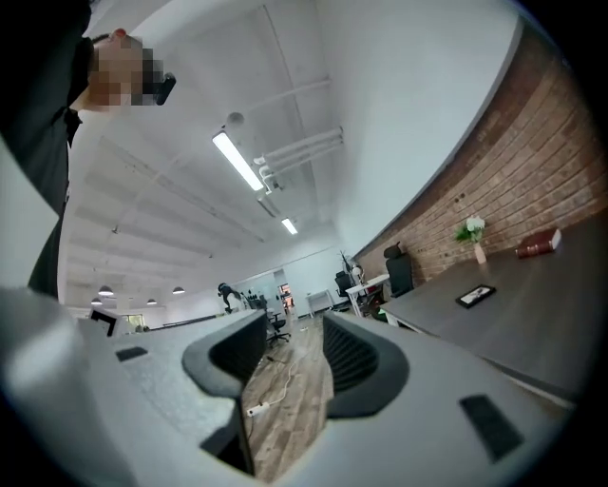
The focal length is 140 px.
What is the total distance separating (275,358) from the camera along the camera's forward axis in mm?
2196

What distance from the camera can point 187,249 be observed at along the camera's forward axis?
4.306 m

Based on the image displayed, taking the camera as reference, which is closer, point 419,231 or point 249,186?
point 419,231

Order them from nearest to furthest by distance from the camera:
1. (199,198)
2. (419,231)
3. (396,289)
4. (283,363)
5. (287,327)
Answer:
(419,231), (396,289), (283,363), (199,198), (287,327)

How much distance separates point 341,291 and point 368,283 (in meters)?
2.522

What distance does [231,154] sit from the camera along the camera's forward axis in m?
1.613

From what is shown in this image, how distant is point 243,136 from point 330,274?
4.509 metres

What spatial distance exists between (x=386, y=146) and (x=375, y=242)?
189.1 centimetres

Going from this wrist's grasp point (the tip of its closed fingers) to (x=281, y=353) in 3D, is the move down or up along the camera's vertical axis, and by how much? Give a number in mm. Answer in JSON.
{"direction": "down", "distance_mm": 2031}

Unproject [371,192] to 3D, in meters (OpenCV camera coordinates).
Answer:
(1.006, -0.696, 1.757)

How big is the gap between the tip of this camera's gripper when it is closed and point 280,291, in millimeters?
5064

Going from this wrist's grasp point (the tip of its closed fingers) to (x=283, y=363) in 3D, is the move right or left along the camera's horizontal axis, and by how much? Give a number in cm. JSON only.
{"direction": "left", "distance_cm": 21.6}

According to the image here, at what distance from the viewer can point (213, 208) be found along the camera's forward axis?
3.186 metres

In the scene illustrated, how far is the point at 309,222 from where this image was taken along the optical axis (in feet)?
16.762

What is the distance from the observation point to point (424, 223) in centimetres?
117.4

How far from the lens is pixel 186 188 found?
7.724 ft

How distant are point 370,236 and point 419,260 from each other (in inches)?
42.56

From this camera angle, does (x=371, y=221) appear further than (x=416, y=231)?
Yes

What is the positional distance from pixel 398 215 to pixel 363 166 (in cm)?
77.6

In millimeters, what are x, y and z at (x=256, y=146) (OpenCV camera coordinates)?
(-676, -1605, 2041)

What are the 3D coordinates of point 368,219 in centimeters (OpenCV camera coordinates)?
(117.8, -41.5, 223.9)

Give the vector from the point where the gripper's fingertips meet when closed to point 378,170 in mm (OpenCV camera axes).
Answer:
(916, -876, 1280)

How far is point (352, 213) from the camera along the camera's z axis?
9.288 feet

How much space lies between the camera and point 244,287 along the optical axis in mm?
4967

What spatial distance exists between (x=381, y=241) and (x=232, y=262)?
4993 mm

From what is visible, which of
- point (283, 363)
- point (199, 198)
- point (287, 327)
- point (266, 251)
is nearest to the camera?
point (283, 363)
